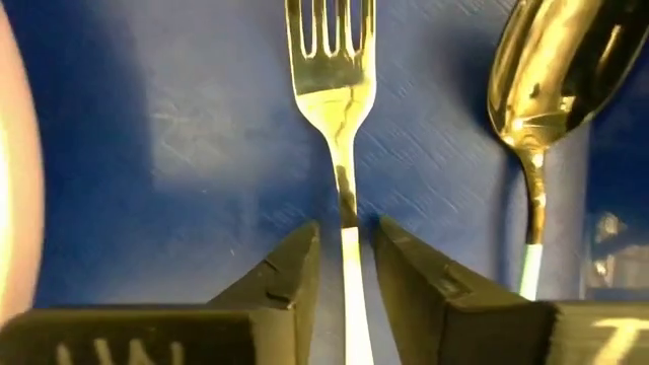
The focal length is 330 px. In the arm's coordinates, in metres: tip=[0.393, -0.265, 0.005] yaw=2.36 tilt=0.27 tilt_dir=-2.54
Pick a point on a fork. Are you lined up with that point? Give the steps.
Fork: at (335, 72)
Spot straight below the gripper: (354, 236)
Gap right in the image ≈ -0.008 m
Gap up in the image ≈ 0.052 m
Image right, in the arm's axes = (cos(yaw), sin(yaw)) = (cos(2.36), sin(2.36)) = (-0.710, 0.704)
Image up, in the arm's axes = (-sin(yaw), cos(yaw)) = (-0.704, -0.710)
Move = gap right × image right + gap up × image up = -0.008 × (-0.710, 0.704) + 0.052 × (-0.704, -0.710) = (-0.031, -0.043) m
Target = tip + move = (0.393, -0.265) + (-0.031, -0.043) = (0.362, -0.308) m
Distance to move = √((-0.031)² + (-0.043)²) = 0.053 m
Lined up (within 0.02 m)? 0.053 ≥ 0.02, so no
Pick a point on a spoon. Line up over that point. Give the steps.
Spoon: at (573, 40)
Spot straight below the gripper: (354, 236)
Gap right in the image ≈ 0.054 m
Gap up in the image ≈ 0.058 m
Image right, in the arm's axes = (cos(yaw), sin(yaw)) = (cos(2.36), sin(2.36)) = (-0.710, 0.704)
Image up, in the arm's axes = (-sin(yaw), cos(yaw)) = (-0.704, -0.710)
Move = gap right × image right + gap up × image up = 0.054 × (-0.710, 0.704) + 0.058 × (-0.704, -0.710) = (-0.079, -0.003) m
Target = tip + move = (0.393, -0.265) + (-0.079, -0.003) = (0.314, -0.268) m
Distance to move = √((-0.079)² + (-0.003)²) = 0.079 m
Lined up to begin with (within 0.02 m)? 0.079 ≥ 0.02, so no
